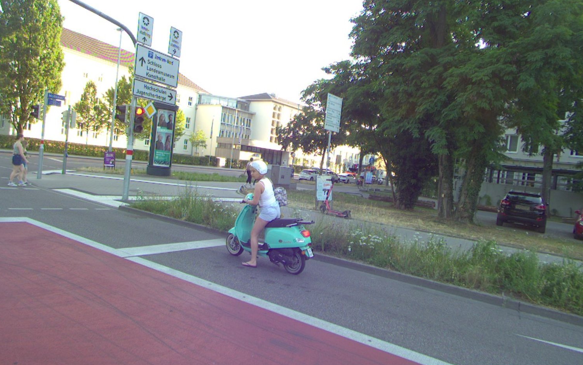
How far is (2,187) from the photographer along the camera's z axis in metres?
11.9

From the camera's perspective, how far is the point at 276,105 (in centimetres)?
7922

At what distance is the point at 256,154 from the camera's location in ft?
221

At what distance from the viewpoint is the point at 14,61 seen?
3794 centimetres

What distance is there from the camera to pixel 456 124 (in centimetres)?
1479

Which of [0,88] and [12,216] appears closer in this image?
[12,216]

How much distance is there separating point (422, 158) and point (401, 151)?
1.06 m

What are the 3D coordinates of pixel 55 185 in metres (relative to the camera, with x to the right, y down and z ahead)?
(-8.97, 0.11, 14.10)

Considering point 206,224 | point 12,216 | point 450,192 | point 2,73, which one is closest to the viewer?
point 12,216

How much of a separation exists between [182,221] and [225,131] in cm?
6658

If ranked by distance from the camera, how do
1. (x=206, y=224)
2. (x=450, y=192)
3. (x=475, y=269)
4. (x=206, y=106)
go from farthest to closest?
(x=206, y=106)
(x=450, y=192)
(x=206, y=224)
(x=475, y=269)

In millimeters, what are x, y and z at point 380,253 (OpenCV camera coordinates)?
(1726, 1344, 7734)

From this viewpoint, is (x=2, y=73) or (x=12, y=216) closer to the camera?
(x=12, y=216)

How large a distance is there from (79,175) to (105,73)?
43992mm

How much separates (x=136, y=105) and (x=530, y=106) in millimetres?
43440

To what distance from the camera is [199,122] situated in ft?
245

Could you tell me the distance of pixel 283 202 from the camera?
6.62 metres

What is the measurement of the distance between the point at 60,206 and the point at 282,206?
21.9 feet

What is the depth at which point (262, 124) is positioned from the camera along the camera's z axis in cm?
7877

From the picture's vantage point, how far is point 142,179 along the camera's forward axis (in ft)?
69.7

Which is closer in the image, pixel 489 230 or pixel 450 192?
pixel 489 230

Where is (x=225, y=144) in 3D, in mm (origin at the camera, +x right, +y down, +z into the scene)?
(-11419, -6399, 65939)

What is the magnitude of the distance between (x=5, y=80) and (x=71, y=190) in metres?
36.3
